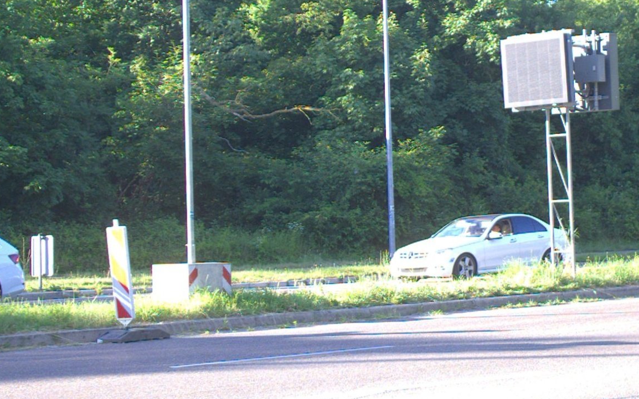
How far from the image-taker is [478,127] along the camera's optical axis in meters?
58.6

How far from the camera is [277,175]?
5683cm

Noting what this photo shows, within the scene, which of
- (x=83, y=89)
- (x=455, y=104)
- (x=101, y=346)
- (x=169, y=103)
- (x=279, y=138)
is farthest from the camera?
(x=279, y=138)

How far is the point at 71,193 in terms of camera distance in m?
50.1

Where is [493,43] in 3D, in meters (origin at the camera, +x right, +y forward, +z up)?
(5.45, 59.52, 4.87)

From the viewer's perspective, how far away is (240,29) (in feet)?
191

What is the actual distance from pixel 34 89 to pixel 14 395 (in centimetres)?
3494

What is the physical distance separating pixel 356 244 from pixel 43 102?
392 inches

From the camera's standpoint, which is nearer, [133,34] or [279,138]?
[133,34]

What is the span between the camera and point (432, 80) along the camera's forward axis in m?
57.9

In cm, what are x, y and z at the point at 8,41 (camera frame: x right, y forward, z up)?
(-798, 4885, 402)

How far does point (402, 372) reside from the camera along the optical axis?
1663 cm

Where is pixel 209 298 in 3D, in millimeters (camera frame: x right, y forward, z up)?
(-1356, 23457, -1219)

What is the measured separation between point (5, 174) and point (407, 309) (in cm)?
2565

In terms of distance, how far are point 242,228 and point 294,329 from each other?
29.7 metres

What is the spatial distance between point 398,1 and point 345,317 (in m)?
38.5

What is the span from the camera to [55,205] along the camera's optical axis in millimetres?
50252

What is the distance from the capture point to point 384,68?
57.9 meters

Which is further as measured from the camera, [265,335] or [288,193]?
[288,193]

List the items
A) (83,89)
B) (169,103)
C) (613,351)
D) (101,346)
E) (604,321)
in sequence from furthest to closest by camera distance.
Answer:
(169,103)
(83,89)
(604,321)
(101,346)
(613,351)

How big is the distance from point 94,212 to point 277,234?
535 cm

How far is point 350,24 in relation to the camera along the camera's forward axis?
5969 centimetres

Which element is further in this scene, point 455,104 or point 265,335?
point 455,104
